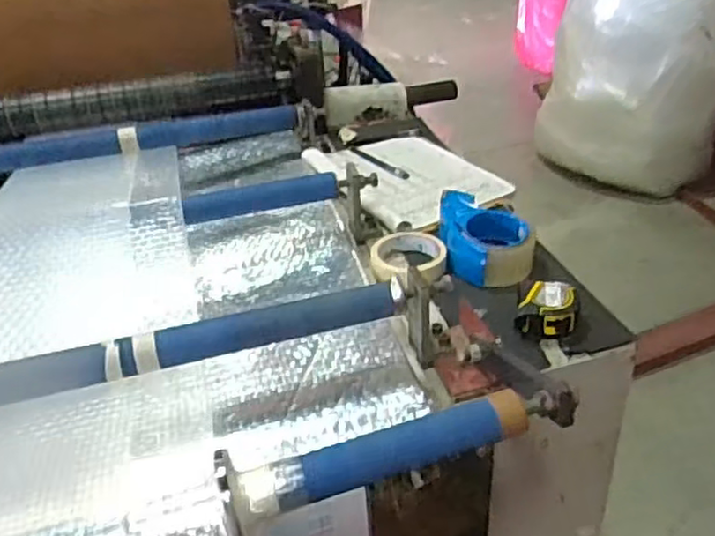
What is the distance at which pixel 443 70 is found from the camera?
212.4 cm

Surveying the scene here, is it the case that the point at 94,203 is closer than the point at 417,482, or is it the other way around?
the point at 417,482

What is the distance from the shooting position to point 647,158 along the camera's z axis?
2.36 meters

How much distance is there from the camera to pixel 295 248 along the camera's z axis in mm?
932

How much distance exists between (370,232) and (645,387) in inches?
42.13

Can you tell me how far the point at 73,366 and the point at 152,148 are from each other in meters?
0.52

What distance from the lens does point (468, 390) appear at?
2.313ft

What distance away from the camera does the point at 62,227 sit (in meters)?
0.82

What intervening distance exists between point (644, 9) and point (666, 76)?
225 millimetres

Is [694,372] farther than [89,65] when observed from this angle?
Yes

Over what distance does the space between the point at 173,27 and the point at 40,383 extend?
0.84 m

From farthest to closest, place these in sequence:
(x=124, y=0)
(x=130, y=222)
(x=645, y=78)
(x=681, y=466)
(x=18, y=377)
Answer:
(x=645, y=78) → (x=681, y=466) → (x=124, y=0) → (x=130, y=222) → (x=18, y=377)

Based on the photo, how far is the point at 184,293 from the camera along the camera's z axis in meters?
0.74

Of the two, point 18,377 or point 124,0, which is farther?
point 124,0

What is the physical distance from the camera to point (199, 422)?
645 mm

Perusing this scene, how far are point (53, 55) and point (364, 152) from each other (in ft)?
1.96

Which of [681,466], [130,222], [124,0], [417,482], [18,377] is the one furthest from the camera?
[681,466]

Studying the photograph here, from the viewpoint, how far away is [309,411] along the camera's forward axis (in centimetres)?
68.2

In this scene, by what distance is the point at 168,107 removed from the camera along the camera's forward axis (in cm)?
119.9

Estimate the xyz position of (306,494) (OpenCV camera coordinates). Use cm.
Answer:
(-3.6, 16.4, 51.1)

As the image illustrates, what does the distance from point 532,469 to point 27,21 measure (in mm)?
1123

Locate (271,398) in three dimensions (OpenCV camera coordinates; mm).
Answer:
(-84, 129, 699)

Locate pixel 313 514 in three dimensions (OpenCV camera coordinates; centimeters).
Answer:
(-4.3, 24.5, 70.2)
